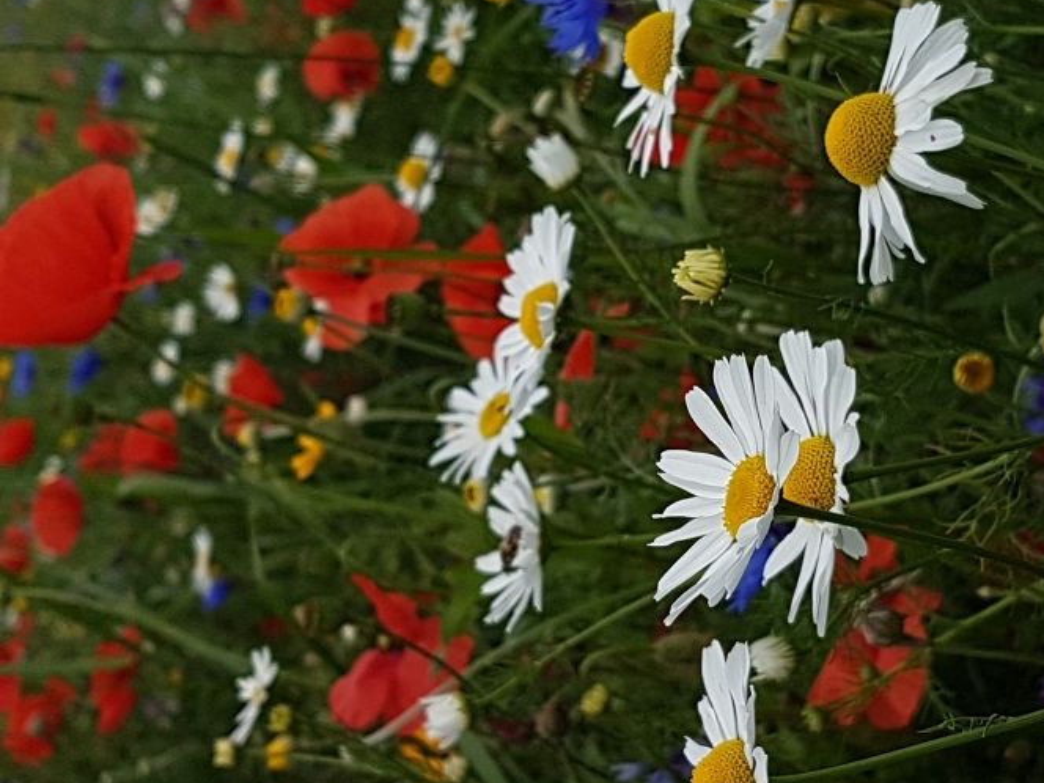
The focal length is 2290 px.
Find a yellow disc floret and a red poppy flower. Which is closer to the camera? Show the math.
Yellow disc floret: pixel (862, 137), depth: about 37.4 cm
Red poppy flower: pixel (359, 271), depth: about 57.6 cm
Compare the depths: 37.4 < 57.6
Closer to the camera: yellow disc floret
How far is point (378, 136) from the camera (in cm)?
76.9
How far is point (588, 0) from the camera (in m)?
0.473
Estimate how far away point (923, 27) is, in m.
0.363
